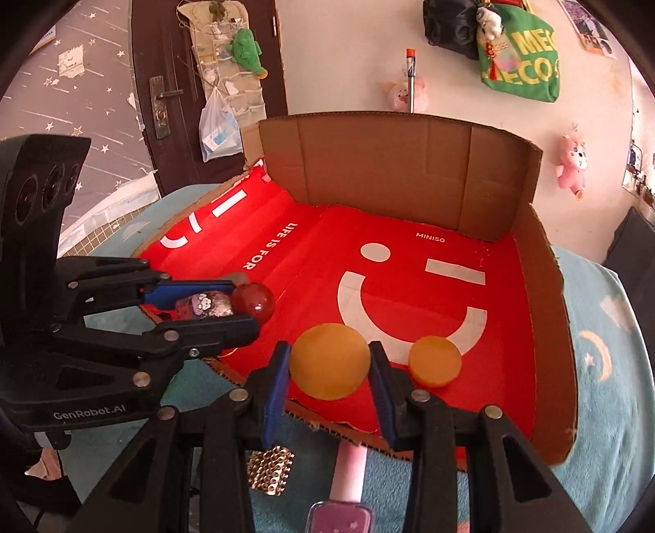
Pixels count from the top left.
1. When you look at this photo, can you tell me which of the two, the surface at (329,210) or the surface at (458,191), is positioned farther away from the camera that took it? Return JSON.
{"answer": "surface at (329,210)"}
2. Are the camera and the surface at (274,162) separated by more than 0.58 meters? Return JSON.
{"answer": false}
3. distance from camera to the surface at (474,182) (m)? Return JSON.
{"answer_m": 0.227}
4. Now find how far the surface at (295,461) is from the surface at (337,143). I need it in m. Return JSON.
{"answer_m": 0.321}
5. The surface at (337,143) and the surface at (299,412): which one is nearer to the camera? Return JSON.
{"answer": "surface at (299,412)"}
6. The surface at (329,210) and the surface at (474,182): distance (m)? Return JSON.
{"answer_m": 0.189}
